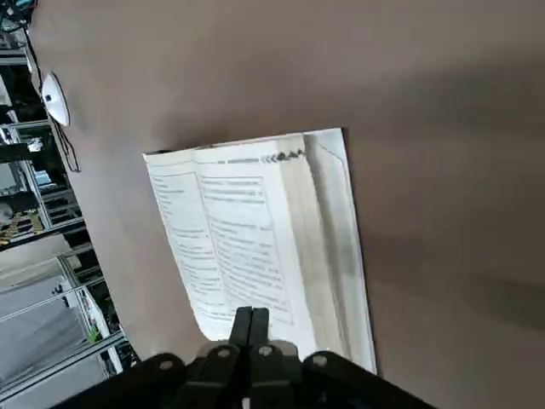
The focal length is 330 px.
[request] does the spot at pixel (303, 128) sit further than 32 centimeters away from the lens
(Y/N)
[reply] N
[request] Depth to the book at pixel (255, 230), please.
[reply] 27.0 centimeters
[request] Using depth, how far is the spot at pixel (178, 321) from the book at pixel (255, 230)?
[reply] 47.7 centimeters
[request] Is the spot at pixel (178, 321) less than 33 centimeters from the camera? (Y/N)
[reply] N
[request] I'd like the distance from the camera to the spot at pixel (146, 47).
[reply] 38.4 centimeters
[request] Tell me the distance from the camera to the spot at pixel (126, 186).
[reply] 64.3 centimeters
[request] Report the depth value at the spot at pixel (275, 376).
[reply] 9.3 centimeters
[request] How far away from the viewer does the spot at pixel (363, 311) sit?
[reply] 23.5 centimeters
